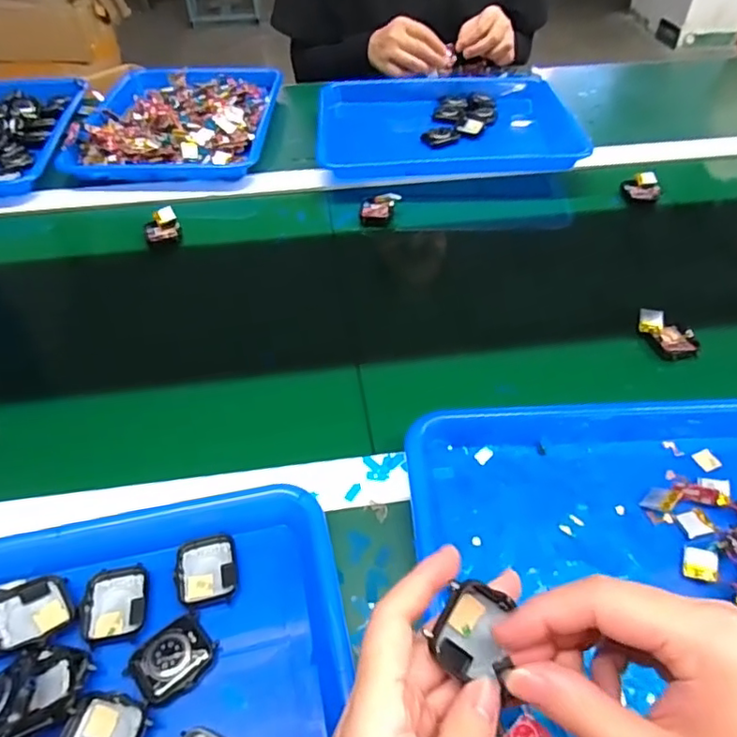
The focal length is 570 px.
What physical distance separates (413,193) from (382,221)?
0.293ft

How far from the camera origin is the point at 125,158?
2.284 feet

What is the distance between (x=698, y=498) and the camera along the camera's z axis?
0.399m

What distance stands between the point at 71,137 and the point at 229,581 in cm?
60.6

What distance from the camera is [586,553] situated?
375 mm

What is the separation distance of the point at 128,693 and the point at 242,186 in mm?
547

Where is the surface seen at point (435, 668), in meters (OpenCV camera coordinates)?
(0.028, 0.124, 0.237)

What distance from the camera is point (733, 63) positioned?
3.387 ft

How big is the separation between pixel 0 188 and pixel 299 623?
2.061ft

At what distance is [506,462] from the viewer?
0.424m

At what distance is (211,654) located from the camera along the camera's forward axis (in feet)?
1.092

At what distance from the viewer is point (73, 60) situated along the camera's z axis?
163.5 centimetres

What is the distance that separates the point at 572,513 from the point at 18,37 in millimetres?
1857

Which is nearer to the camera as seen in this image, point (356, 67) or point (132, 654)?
point (132, 654)

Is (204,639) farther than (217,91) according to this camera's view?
No

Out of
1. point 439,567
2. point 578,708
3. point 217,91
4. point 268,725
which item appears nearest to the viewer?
point 578,708

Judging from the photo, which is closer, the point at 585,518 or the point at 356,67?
the point at 585,518

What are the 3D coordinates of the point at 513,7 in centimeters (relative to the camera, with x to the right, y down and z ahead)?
(24.1, -60.1, 95.3)

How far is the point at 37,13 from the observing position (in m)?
1.531

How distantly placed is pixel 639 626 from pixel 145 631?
0.905 feet

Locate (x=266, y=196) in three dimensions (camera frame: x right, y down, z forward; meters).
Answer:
(-0.121, -0.204, 0.680)

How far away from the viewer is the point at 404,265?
1.187m

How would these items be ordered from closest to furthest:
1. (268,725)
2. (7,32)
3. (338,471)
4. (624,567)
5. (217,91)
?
(268,725), (624,567), (338,471), (217,91), (7,32)
